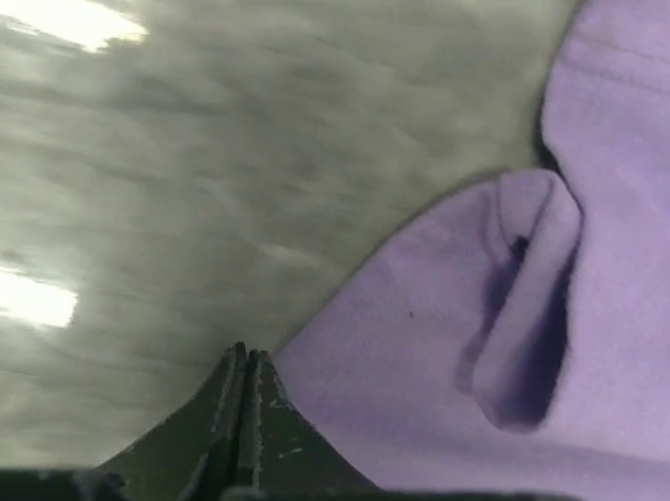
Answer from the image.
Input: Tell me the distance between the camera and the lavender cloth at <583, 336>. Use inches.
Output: That's 5.6 inches.
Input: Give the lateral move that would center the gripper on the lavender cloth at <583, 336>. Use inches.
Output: 3.0 inches right or so.
